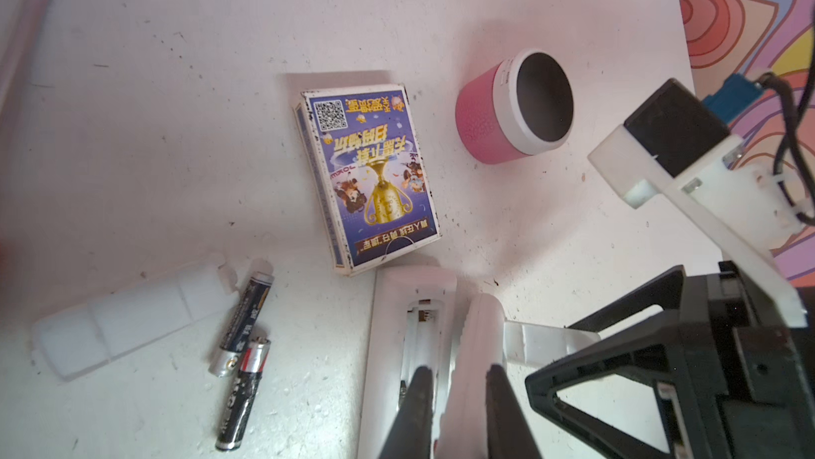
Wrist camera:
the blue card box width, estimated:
59 mm
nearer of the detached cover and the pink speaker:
The detached cover
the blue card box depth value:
179 mm
